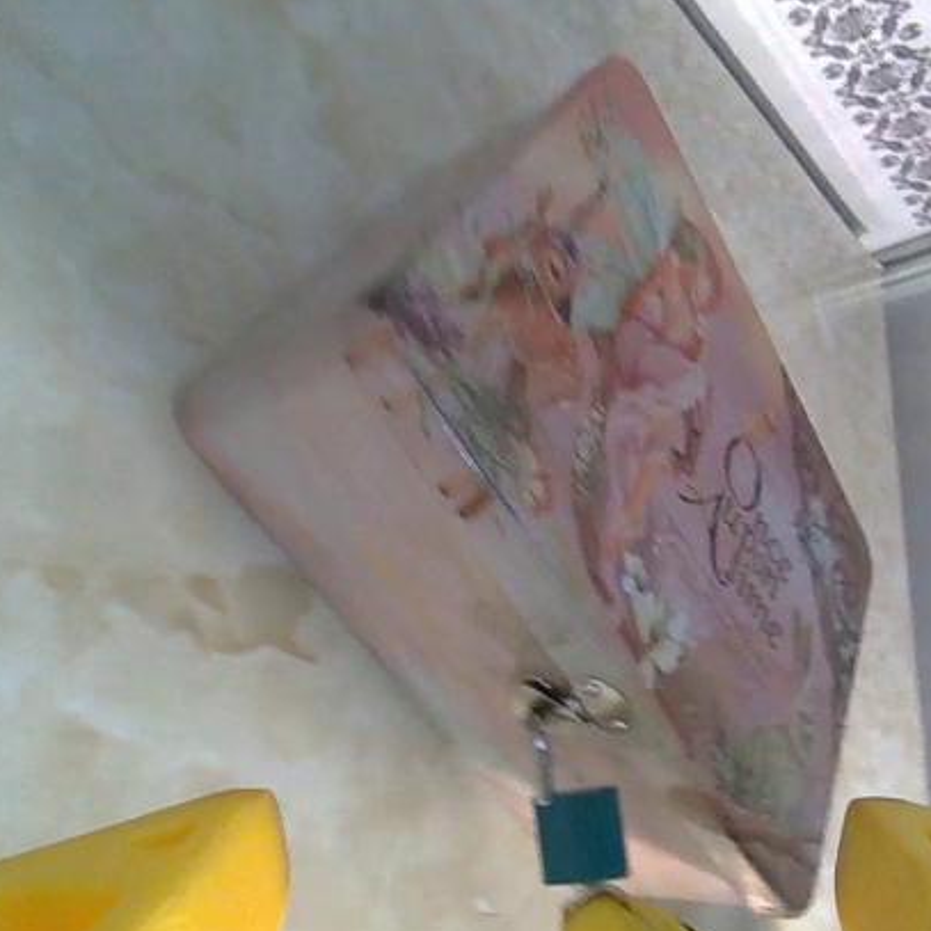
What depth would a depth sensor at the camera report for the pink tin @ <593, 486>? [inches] 9.5 in
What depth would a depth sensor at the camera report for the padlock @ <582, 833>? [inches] 9.7 in
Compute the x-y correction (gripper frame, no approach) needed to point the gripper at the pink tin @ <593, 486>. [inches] Right 0.3 in and down 1.1 in
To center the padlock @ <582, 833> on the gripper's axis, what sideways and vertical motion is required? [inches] Right 0.2 in and down 4.5 in
